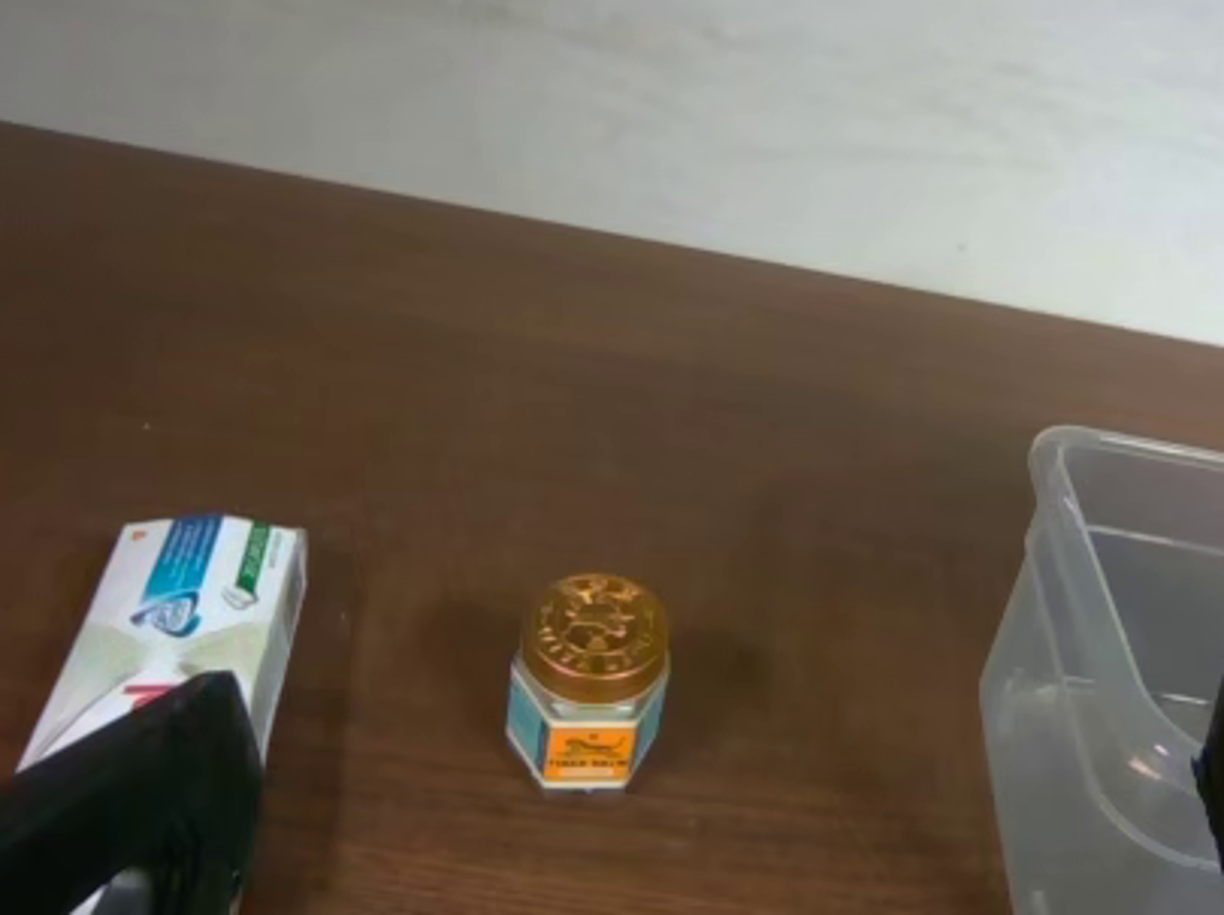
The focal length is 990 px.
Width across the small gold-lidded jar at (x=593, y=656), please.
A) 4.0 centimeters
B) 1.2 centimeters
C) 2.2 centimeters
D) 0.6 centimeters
A)
